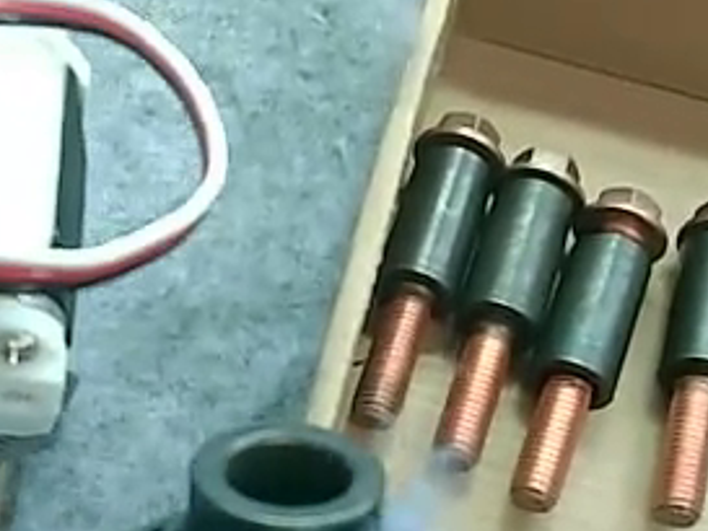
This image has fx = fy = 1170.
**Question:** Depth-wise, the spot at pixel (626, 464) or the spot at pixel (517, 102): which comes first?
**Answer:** The spot at pixel (626, 464).

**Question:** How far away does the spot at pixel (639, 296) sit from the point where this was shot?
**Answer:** 246 millimeters.

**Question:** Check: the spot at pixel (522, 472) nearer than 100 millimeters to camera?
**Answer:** No.

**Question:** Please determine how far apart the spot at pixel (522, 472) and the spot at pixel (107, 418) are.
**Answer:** 82 millimeters.

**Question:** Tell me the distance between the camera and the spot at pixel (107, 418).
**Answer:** 229 millimeters.

